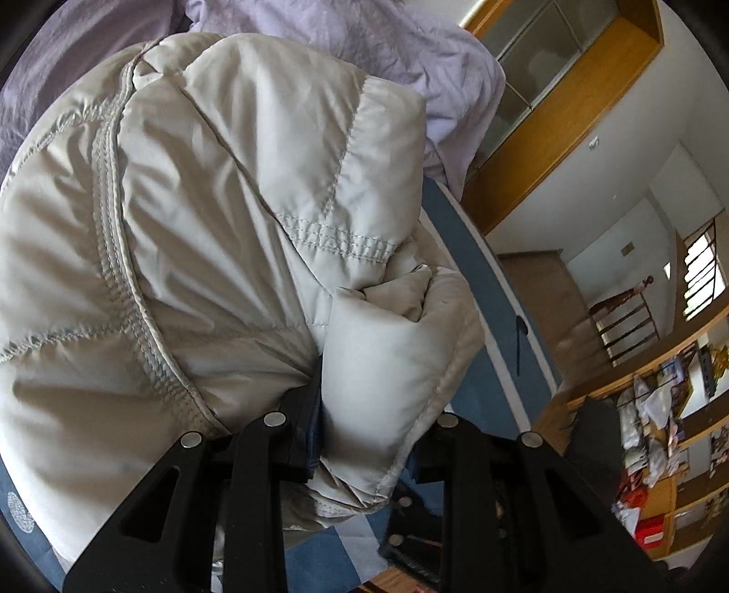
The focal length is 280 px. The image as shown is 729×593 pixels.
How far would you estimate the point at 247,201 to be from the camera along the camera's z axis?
3.57 inches

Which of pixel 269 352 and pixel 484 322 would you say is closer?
pixel 269 352

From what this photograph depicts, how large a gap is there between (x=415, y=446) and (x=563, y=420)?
8.490 feet

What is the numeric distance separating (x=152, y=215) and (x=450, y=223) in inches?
17.24

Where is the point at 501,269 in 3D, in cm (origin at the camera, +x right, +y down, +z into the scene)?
(24.0, -5.3, 45.1)

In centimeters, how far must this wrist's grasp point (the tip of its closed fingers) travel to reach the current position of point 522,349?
33.1

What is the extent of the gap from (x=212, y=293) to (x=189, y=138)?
0.059m

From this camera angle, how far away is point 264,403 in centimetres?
9.0

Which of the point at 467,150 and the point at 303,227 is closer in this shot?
the point at 303,227

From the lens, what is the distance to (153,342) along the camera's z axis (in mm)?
71

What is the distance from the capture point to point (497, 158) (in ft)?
3.912

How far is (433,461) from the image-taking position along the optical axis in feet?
0.217

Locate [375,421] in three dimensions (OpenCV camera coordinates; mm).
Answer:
(3, 33, 72)

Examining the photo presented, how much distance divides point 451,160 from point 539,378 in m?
0.440

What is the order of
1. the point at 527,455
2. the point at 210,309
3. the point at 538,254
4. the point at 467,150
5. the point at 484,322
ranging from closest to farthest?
the point at 527,455
the point at 210,309
the point at 484,322
the point at 467,150
the point at 538,254

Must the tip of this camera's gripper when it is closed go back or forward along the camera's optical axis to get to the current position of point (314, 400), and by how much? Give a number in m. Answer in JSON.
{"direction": "back", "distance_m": 0.047}

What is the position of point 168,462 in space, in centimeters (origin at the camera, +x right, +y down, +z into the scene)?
(-5.1, 4.3, 5.2)

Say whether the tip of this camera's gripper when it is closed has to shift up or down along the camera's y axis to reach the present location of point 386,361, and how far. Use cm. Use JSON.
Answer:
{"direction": "up", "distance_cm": 2.0}

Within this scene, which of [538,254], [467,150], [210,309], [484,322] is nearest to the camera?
[210,309]

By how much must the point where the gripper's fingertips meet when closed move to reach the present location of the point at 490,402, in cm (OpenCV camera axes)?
(14.4, 8.1, 15.2)

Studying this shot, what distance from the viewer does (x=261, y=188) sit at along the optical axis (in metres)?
0.092

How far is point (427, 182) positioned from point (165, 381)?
517 mm

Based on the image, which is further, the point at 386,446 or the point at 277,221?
the point at 277,221

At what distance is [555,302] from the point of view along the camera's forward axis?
7.886 ft

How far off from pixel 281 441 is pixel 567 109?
1.539 m

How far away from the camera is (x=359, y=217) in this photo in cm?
9.7

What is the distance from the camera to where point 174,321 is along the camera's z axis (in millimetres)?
79
